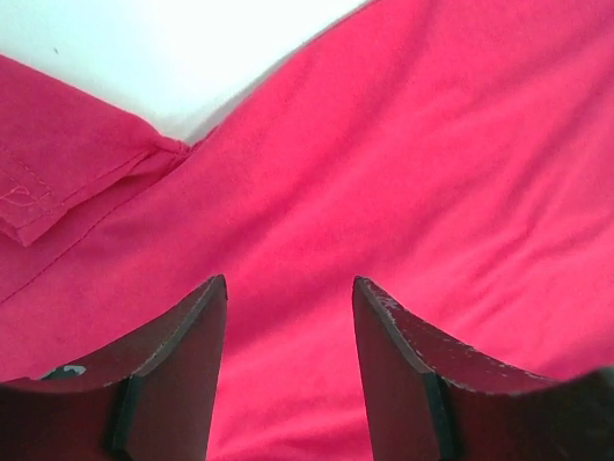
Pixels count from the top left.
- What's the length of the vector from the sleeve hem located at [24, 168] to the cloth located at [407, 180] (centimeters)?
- 17.4 cm.
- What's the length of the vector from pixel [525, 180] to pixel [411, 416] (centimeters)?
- 21.8 cm.
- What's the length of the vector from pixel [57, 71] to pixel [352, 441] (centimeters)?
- 23.5 cm.
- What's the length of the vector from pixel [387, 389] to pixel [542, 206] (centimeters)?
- 21.3 cm.
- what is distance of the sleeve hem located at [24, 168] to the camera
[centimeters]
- 17.8 cm.
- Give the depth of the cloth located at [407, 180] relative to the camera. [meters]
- 0.235 m.
